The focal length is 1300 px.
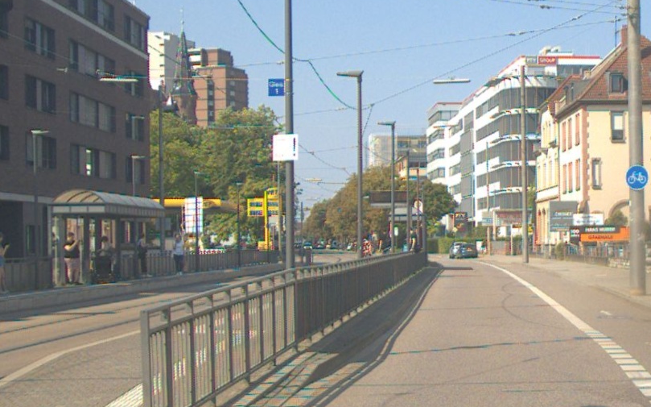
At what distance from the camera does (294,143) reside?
16.2 m

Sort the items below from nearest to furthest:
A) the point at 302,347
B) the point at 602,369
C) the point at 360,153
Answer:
the point at 602,369 → the point at 302,347 → the point at 360,153

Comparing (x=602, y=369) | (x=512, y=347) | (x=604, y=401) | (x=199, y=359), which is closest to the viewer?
(x=199, y=359)

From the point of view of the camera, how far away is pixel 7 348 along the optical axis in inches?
869

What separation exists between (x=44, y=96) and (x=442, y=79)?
85.7ft

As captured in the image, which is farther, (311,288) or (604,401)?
(311,288)

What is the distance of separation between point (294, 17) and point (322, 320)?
4.09 m

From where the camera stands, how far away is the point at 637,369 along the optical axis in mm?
14161

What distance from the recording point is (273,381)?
43.0ft

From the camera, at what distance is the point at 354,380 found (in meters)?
14.0

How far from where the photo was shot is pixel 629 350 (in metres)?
16.4

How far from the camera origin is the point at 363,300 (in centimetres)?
2500

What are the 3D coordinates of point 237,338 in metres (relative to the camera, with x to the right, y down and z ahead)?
(-0.79, 1.19, 12.14)

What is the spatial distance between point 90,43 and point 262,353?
235ft

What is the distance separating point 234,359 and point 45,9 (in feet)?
214

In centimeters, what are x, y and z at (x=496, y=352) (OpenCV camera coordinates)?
(225, 187, 1698)

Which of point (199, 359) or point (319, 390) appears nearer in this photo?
point (199, 359)

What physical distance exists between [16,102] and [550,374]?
58738 mm

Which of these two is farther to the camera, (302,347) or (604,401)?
(302,347)

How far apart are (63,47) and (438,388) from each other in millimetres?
67074

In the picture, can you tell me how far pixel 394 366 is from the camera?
15.5 meters

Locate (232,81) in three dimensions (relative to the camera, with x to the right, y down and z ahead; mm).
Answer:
(-4161, -5263, 60418)

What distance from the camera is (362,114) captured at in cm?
2732
